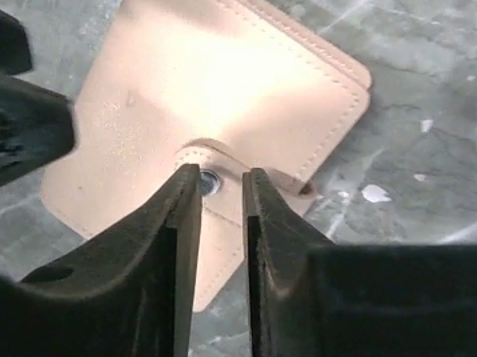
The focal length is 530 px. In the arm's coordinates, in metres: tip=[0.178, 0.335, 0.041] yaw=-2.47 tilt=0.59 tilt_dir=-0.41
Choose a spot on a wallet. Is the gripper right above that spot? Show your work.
Wallet: pixel (207, 77)
Where the gripper would land: (241, 158)
Error right in the image ≈ -0.012 m
Error up in the image ≈ 0.024 m
Image right, in the arm's axes = (cos(yaw), sin(yaw)) = (cos(-2.47), sin(-2.47)) = (-0.783, -0.622)
Image up, in the arm's axes = (-sin(yaw), cos(yaw)) = (0.622, -0.783)
Move = error right × image right + error up × image up = -0.012 × (-0.783, -0.622) + 0.024 × (0.622, -0.783) = (0.024, -0.011) m
New position = tip + move = (0.178, 0.335) + (0.024, -0.011) = (0.202, 0.324) m
Distance to move = √(0.024² + (-0.011)²) = 0.026 m
Lined up (within 0.02 m)? 0.026 ≥ 0.02, so no
